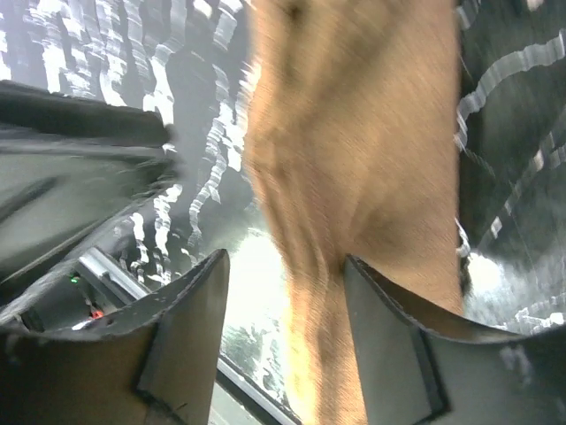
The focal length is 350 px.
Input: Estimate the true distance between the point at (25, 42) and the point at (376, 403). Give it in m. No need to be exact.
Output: 0.41 m
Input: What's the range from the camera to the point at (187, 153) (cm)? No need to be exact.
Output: 24 cm
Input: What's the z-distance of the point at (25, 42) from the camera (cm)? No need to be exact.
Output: 32 cm
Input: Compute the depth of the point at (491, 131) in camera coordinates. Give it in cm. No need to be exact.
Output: 13 cm
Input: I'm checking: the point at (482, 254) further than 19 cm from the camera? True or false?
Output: False
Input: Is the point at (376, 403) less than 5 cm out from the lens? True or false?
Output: False
